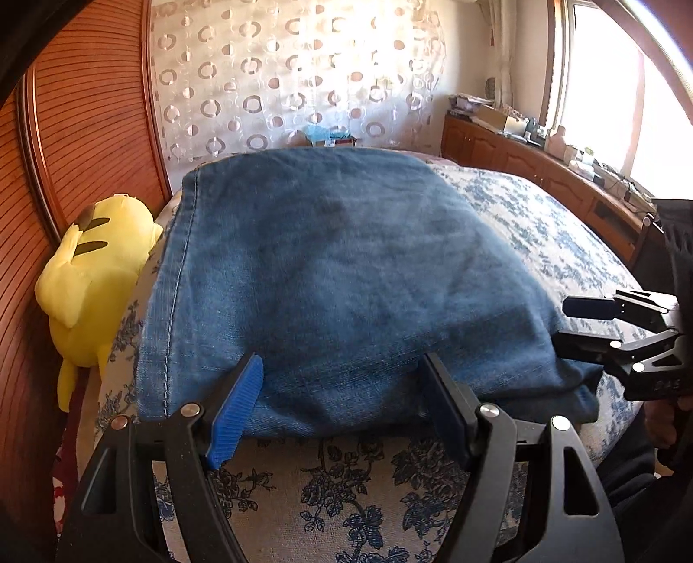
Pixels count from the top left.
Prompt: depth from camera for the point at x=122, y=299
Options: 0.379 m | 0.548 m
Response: 0.379 m

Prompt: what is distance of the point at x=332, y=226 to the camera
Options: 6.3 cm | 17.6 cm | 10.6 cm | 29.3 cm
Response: 17.6 cm

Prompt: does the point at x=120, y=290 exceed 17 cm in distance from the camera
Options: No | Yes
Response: Yes

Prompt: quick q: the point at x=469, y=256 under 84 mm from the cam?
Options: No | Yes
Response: No

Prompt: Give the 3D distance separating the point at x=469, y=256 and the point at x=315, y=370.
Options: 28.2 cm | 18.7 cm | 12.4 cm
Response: 12.4 cm

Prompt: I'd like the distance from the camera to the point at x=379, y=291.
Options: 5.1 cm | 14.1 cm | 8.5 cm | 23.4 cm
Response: 14.1 cm

